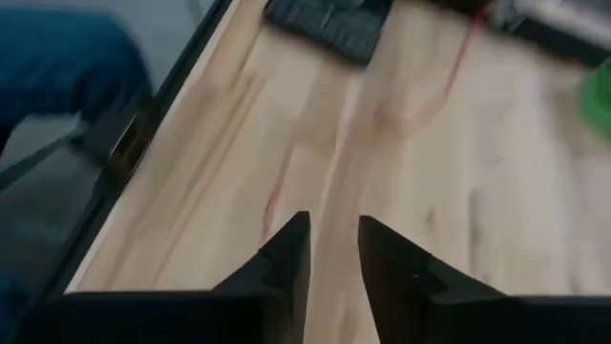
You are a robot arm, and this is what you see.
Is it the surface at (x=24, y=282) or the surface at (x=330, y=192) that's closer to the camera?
The surface at (x=24, y=282)

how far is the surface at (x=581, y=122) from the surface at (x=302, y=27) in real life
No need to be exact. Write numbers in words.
Forty-six centimetres

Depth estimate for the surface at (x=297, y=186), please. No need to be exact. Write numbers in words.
Thirty-three centimetres

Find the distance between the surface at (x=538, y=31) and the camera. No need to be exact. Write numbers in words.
Fifty-four centimetres

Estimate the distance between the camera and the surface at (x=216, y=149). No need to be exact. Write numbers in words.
Thirty-two centimetres

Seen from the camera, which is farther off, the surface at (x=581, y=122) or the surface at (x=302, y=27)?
The surface at (x=581, y=122)

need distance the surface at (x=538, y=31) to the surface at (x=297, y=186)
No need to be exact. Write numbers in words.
Fifty-three centimetres

